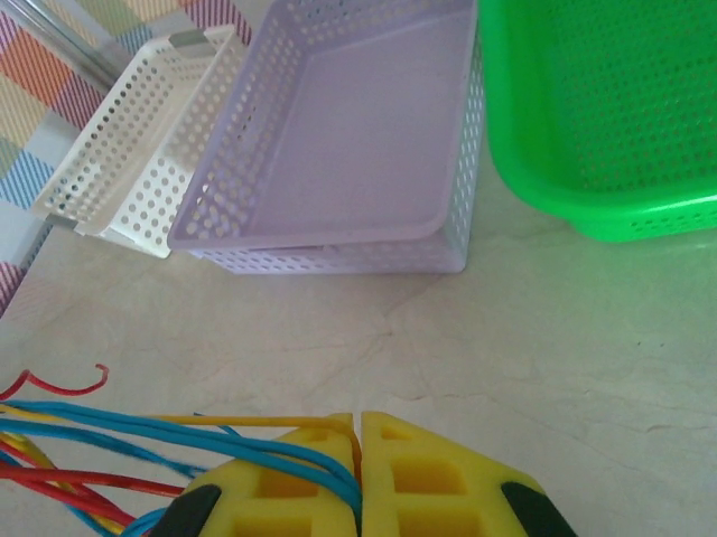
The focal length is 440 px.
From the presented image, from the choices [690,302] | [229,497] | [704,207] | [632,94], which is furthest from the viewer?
[632,94]

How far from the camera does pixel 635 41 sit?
34.9 cm

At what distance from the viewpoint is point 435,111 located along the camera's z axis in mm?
419

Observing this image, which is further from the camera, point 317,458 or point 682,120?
point 682,120

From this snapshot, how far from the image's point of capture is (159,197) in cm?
48.5

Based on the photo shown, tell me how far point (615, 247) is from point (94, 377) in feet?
1.69

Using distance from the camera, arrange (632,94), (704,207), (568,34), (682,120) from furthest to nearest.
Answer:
(568,34), (632,94), (682,120), (704,207)

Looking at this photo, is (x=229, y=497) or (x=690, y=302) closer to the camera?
(x=229, y=497)

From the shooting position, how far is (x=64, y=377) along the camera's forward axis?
0.51 metres

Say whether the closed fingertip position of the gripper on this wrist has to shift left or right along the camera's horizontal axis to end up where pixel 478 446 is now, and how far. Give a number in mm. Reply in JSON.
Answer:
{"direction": "right", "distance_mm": 78}

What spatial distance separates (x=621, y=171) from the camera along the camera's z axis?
12.05 inches

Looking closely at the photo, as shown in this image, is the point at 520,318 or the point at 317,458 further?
the point at 520,318

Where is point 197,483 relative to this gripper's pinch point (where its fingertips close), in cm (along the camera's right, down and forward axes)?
(-2.5, -0.3, -2.7)

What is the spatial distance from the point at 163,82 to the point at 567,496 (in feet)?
2.33

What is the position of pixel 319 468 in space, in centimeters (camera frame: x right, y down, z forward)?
(-0.5, 3.2, 7.0)

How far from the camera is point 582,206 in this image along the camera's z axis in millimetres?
213

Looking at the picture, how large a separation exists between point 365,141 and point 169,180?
0.22m

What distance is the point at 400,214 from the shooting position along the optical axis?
384 mm

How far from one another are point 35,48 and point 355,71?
588 mm

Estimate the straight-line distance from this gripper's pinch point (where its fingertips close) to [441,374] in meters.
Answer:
0.23

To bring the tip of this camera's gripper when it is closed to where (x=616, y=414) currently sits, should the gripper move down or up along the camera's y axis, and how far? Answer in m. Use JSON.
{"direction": "down", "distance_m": 0.048}

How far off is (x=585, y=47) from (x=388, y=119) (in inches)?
7.14

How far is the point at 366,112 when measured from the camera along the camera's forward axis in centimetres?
46.4

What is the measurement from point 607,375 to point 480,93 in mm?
234

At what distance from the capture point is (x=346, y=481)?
64mm

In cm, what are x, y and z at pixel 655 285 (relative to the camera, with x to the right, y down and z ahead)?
(18.7, 1.0, 27.0)

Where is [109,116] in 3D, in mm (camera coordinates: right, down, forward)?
(-341, -214, 610)
